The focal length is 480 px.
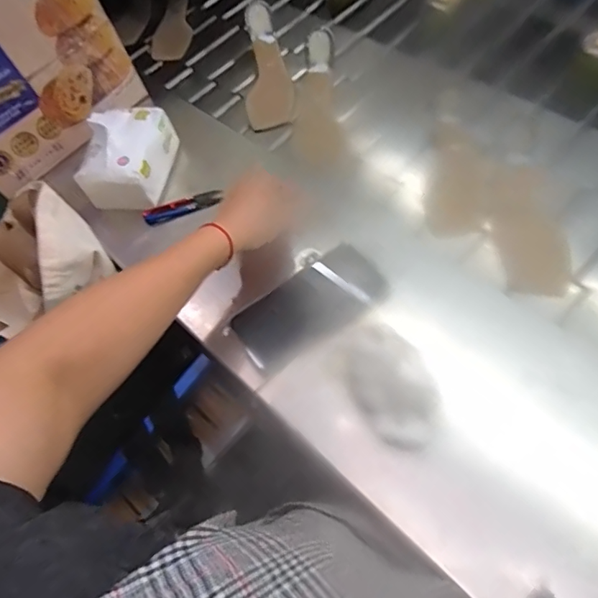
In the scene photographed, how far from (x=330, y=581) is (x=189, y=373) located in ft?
1.19

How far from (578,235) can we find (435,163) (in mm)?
198

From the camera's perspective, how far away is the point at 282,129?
0.75 metres

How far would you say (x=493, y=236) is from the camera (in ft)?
1.91

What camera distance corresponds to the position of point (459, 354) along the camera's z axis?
0.48 metres

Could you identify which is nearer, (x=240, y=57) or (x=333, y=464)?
(x=333, y=464)

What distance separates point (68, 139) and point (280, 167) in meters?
0.32

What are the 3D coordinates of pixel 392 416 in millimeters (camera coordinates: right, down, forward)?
(87, 110, 454)

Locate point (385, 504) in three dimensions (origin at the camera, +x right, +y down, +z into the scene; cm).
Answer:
(7.6, 18.0, 42.4)

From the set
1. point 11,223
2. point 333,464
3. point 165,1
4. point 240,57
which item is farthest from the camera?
point 165,1

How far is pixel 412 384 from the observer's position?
460 mm

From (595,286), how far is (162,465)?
55.9 centimetres

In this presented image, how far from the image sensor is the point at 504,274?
21.77 inches

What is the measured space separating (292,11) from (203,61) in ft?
0.72

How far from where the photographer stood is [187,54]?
35.16 inches

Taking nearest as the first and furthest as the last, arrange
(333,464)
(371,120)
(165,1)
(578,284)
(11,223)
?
(333,464) < (578,284) < (11,223) < (371,120) < (165,1)

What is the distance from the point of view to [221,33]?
36.43 inches

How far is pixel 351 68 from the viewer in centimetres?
79.5

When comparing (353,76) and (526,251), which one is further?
(353,76)

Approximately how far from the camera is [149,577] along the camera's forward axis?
21.2 cm

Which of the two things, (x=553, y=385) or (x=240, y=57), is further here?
(x=240, y=57)

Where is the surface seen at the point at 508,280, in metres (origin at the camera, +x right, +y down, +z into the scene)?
(0.238, -0.021, 0.549)

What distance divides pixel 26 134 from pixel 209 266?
0.41 m
